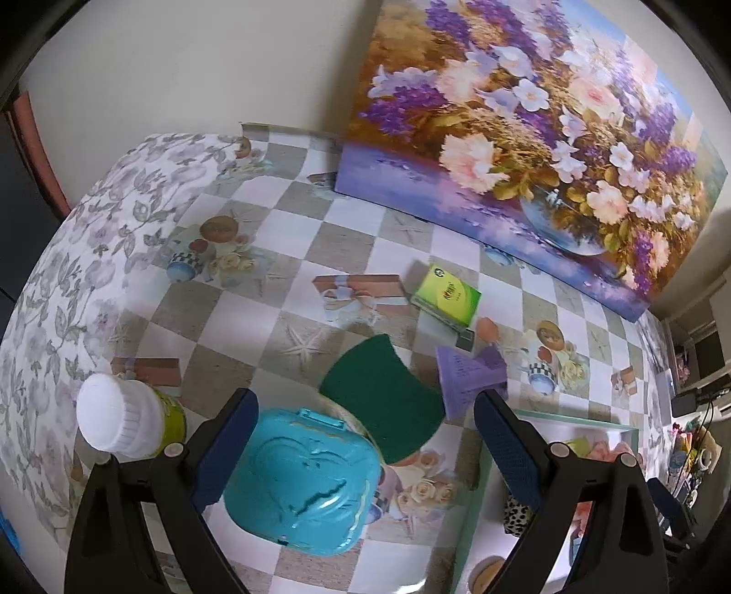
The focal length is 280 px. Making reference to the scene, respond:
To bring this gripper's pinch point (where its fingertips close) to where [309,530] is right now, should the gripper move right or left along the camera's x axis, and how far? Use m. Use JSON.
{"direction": "left", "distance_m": 0.030}

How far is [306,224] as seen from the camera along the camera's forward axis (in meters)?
0.313

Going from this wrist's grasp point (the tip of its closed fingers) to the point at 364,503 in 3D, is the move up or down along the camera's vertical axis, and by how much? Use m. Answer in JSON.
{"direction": "down", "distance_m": 0.071}

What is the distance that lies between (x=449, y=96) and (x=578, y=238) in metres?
0.253

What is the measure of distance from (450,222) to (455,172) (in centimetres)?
6.9

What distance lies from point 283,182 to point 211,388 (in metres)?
0.275

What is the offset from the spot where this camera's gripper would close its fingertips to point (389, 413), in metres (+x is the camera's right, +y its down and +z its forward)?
(0.020, 0.043, 0.079)

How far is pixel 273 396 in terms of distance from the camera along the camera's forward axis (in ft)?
0.746

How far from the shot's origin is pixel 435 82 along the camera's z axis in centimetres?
21.7

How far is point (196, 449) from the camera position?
0.069 meters

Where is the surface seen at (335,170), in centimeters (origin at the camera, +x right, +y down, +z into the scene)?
(-4.1, -20.4, 36.0)

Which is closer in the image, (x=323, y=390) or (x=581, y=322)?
(x=323, y=390)

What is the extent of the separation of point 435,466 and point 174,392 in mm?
250

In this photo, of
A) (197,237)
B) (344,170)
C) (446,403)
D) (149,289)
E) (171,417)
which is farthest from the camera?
(344,170)

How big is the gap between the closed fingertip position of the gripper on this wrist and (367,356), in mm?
97

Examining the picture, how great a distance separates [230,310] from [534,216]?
0.375 m

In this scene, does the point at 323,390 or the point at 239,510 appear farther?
the point at 323,390

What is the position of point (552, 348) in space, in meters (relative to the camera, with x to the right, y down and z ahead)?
(0.237, 0.044, 0.295)

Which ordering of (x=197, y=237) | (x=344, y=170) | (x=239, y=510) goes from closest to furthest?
1. (x=239, y=510)
2. (x=197, y=237)
3. (x=344, y=170)

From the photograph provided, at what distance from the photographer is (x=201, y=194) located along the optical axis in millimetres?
312

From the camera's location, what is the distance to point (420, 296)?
27.0 centimetres

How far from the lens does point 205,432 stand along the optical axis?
0.078 m

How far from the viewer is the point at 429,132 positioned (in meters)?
0.263

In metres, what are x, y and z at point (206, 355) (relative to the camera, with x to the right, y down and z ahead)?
(-0.147, 0.038, 0.230)

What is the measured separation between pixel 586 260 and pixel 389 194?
0.306m

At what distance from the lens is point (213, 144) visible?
14.43 inches

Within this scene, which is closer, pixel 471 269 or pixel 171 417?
pixel 171 417
